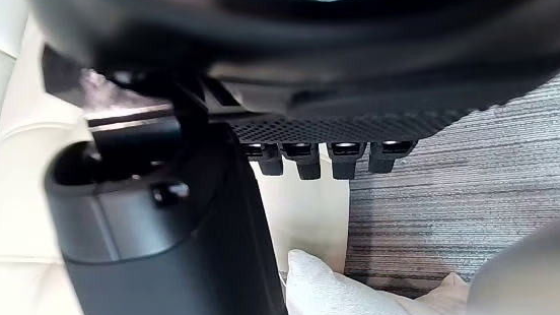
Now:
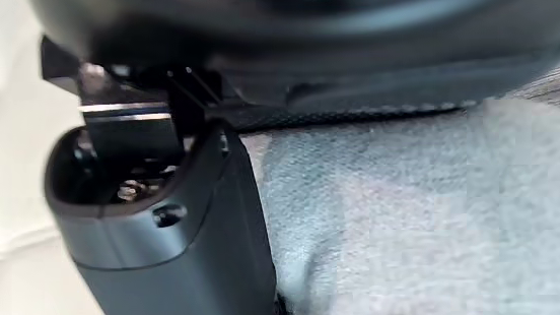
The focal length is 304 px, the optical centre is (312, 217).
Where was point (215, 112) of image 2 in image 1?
on the gripper
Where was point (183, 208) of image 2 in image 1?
on the gripper
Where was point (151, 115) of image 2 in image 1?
moved
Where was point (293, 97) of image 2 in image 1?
on the gripper
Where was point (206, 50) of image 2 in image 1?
on the gripper
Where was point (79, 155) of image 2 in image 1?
on the gripper
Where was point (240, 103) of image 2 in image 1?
on the gripper
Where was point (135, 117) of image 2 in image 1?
moved
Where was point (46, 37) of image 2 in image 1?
on the gripper
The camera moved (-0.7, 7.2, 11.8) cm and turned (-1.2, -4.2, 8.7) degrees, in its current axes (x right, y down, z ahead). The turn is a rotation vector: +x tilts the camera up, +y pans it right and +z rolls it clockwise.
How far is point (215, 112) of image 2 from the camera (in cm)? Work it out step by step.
Same point in image 1: it moves with the camera, so can't triangulate
Depth ≈ 6.5 cm
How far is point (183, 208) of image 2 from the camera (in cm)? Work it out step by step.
Same point in image 1: it moves with the camera, so can't triangulate
Depth ≈ 4.8 cm
